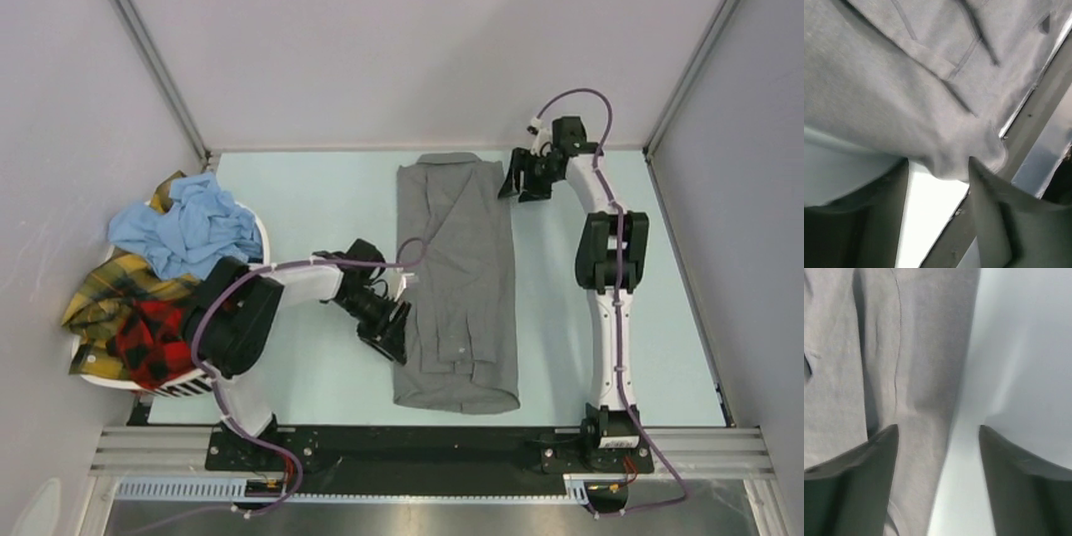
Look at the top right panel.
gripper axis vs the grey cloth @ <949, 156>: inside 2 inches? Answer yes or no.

yes

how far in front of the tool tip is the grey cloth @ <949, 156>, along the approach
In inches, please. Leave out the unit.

0.5

